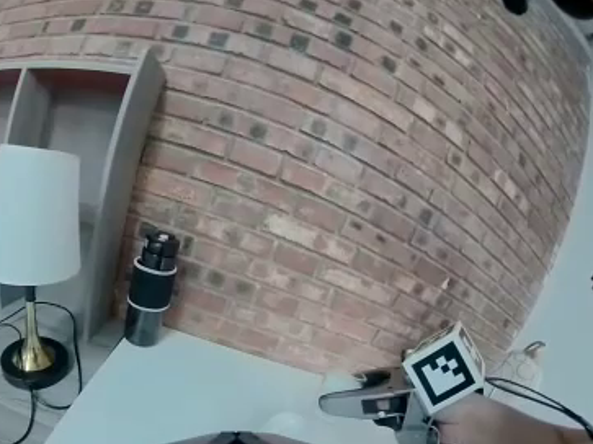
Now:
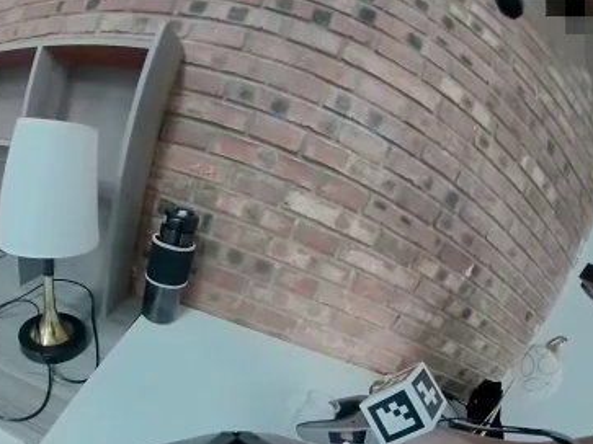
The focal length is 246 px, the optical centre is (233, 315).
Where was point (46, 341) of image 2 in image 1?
[28, 367]
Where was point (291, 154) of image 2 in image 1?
[269, 178]
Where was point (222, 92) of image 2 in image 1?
[203, 117]
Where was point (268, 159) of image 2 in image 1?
[247, 183]
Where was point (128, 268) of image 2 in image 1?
[110, 291]
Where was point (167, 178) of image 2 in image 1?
[148, 202]
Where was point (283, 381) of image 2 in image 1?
[267, 400]
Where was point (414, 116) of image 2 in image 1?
[387, 137]
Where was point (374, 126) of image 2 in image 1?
[349, 148]
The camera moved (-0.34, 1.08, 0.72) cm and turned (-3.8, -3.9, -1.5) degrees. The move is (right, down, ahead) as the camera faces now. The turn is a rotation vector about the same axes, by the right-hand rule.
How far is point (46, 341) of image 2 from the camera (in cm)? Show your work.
Match in image 1: (28, 367)
Lens distortion: too large to triangulate
Depth ≈ 38.6 cm
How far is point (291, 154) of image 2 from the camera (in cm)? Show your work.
Match in image 1: (269, 178)
Lens distortion: too large to triangulate
Depth ≈ 46.0 cm
